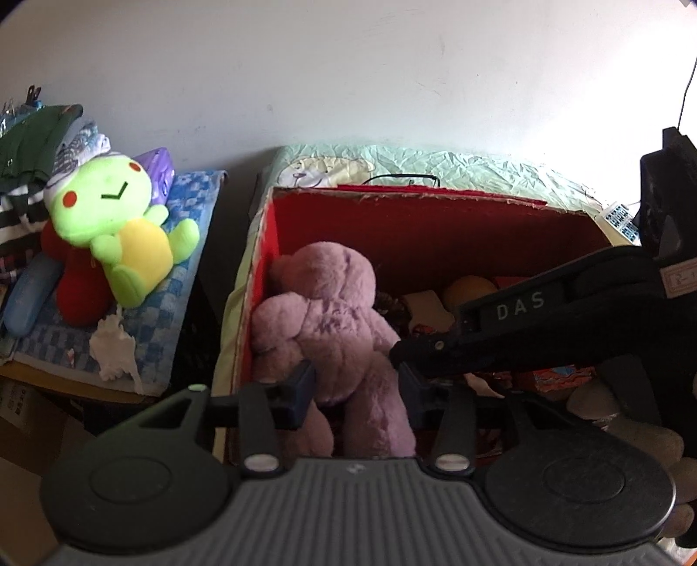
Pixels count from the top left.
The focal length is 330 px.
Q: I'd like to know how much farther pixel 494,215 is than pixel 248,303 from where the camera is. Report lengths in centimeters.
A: 9.9 centimetres
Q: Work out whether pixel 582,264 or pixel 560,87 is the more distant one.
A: Pixel 560,87
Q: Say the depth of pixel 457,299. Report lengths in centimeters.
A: 28.0 centimetres
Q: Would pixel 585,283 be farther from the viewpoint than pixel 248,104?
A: No
